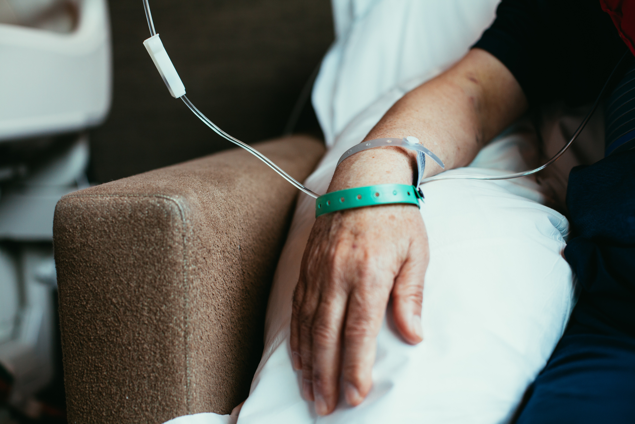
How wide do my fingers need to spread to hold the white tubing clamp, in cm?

1.1 centimeters.

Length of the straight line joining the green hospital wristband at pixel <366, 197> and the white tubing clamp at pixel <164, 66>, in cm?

18.4 centimeters.

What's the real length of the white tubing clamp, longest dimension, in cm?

5.0 centimeters.

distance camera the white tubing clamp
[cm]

33.3 centimeters.

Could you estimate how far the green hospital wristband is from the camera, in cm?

29.7 centimeters.

